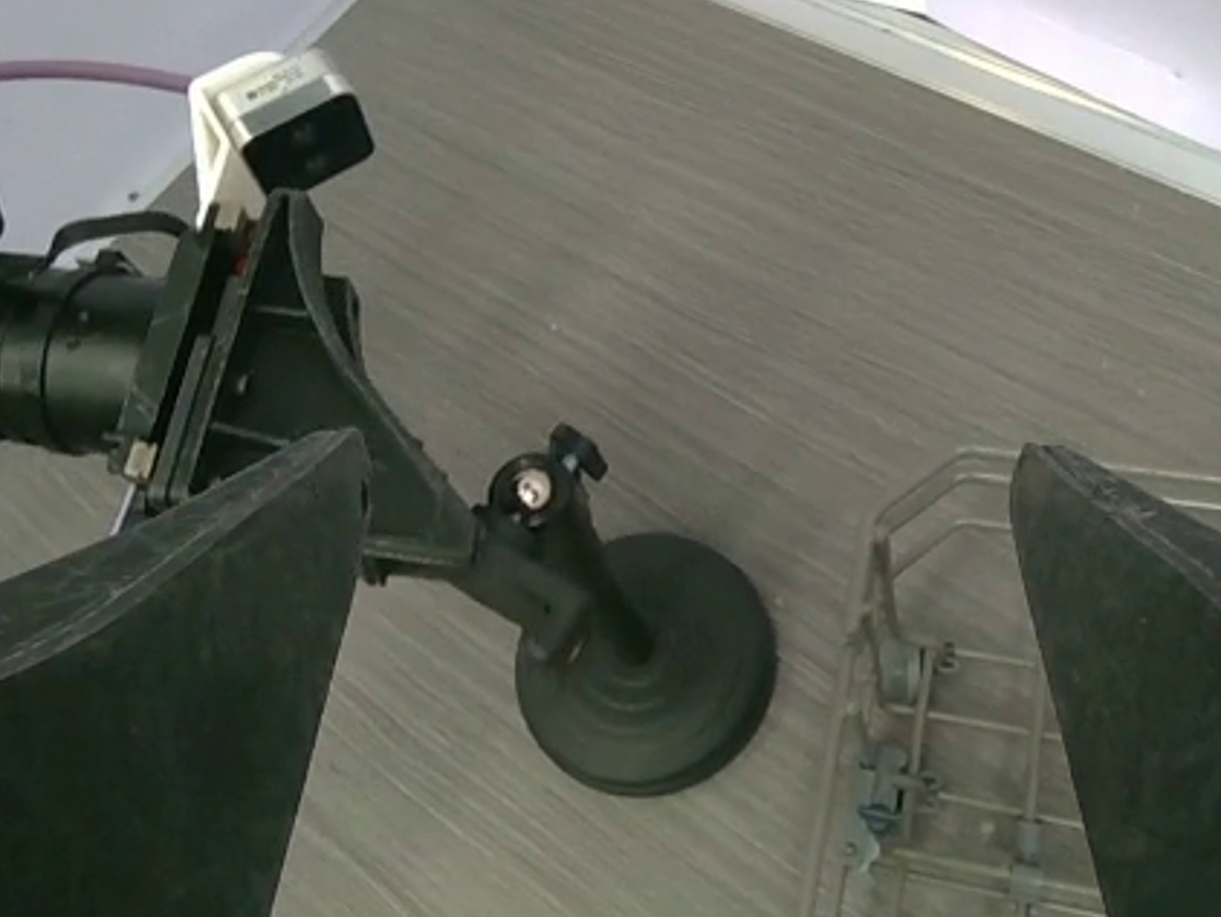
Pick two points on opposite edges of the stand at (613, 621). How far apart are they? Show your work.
Real size: about 10.2 cm
Edges: (528, 721), (684, 538)
Apparent size = sqrt((684 - 528)^2 + (721 - 538)^2) = 240 px
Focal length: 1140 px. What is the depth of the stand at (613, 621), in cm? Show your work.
Distance = focal length * real size / apparent size = 1140 * 10.2 / 240 = 48.5 cm
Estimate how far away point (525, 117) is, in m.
0.666
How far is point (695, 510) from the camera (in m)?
0.526
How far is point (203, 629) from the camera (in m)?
0.102
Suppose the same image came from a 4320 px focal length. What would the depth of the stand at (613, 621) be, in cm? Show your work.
Distance = focal length * real size / apparent size = 4320 * 10.2 / 240 = 183.6 cm
